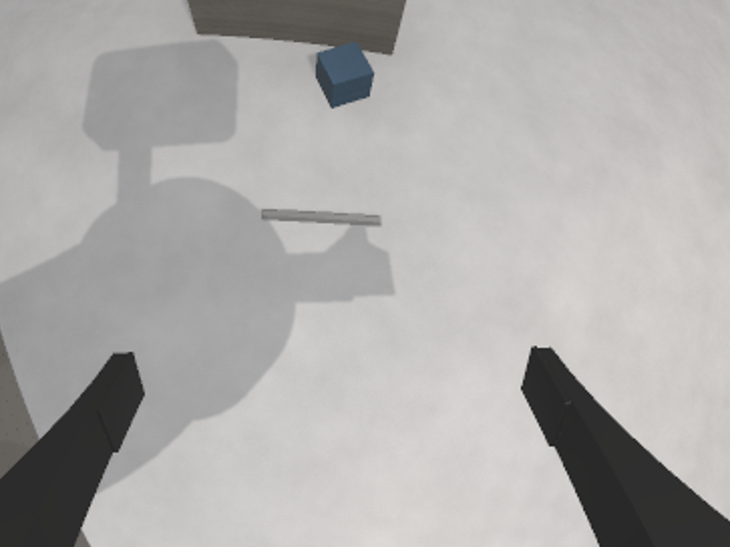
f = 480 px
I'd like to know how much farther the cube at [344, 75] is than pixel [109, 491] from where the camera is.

Approximately 47 millimeters

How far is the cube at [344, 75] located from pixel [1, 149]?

Approximately 258 millimeters

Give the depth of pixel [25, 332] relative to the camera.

Approximately 247 millimeters

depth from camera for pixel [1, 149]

Approximately 271 millimeters

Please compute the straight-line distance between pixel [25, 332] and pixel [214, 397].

Approximately 135 millimeters

